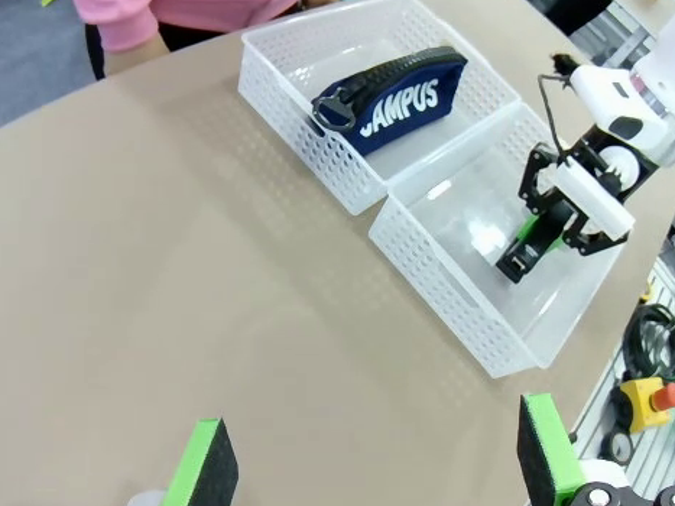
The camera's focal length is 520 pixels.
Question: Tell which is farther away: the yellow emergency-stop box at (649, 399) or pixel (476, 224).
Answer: The yellow emergency-stop box at (649, 399).

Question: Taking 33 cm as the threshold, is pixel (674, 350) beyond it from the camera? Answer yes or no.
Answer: Yes.

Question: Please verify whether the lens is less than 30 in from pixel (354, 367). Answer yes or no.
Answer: Yes.

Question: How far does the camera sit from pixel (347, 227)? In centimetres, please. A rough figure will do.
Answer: 52 cm.

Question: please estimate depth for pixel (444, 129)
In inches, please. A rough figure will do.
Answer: 25 in.

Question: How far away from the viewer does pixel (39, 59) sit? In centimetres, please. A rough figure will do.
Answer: 157 cm.

